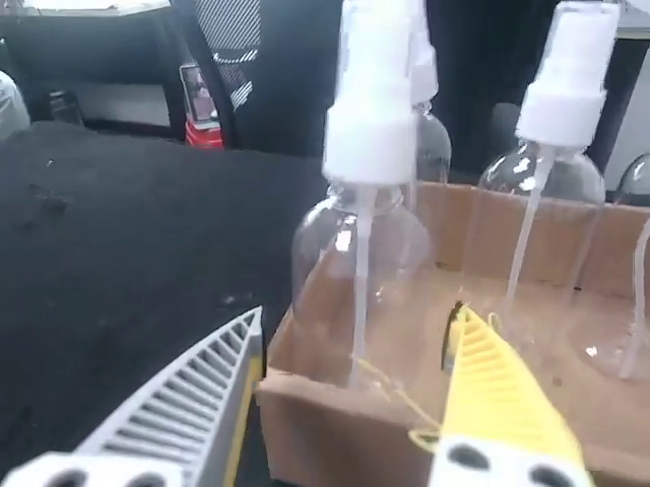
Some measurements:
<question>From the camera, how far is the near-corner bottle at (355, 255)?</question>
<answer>13.1 centimetres</answer>
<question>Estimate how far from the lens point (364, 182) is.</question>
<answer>11.9 centimetres</answer>
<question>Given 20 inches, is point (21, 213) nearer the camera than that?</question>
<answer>yes</answer>
